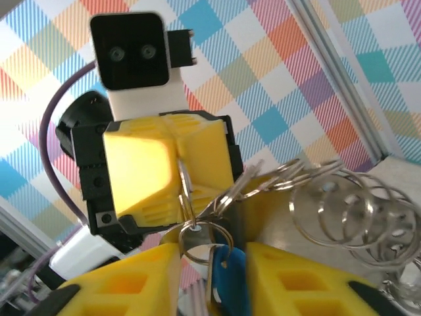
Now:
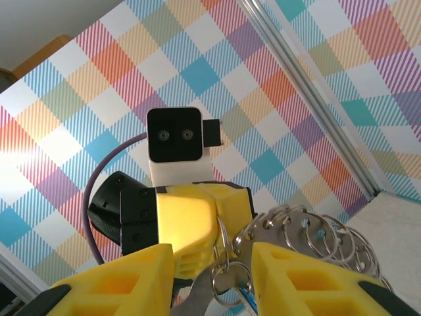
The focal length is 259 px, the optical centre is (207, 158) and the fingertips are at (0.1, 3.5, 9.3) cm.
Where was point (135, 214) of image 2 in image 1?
[93, 155]
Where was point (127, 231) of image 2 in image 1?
[86, 175]
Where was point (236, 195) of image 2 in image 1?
[206, 131]
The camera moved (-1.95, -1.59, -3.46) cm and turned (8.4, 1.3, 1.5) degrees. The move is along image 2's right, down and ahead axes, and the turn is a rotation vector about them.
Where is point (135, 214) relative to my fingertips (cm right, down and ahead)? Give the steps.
In image 1: (93, 155)
Lens distortion: small
Corrected for the turn = (93, 155) rotated by (-8.4, -1.3, -1.5) degrees = (85, 196)
Parallax in x = 85 - 135 = -50 px
Pixels from centre = 85 - 207 = -122 px
Depth = (focal length * move right - pixels from centre * move ahead) / parallax = (259 * (-1.95) - (-122) * (-3.46)) / (-50) = (-505.05 - 422.12) / (-50) = -927.17 / (-50) = 18.5 cm
Right of the camera = (x - centre x) * depth / focal length = (135 - 207) * 18.5 / 259 = -5.1 cm
Down from the camera = (y - centre y) * depth / focal length = (214 - 158) * 18.5 / 259 = 4.0 cm
From the fingertips = (right, down, depth) - fingertips = (-5.1, 4.0, 18.5) - (0.1, 3.5, 9.3) = (-5.2, 0.5, 9.2) cm
Between the fingers? no
